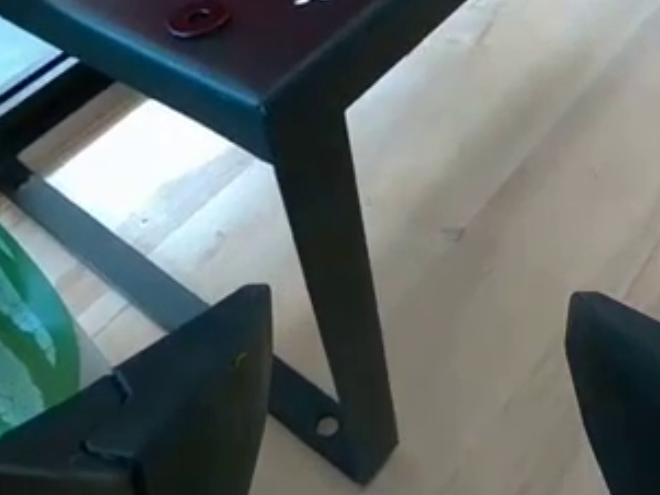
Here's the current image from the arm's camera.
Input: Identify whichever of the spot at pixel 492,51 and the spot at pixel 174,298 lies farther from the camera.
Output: The spot at pixel 492,51.
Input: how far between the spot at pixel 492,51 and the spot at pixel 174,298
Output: 17 cm.
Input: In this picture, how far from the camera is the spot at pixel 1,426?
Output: 12 cm.
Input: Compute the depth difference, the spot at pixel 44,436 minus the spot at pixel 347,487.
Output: -14 cm.
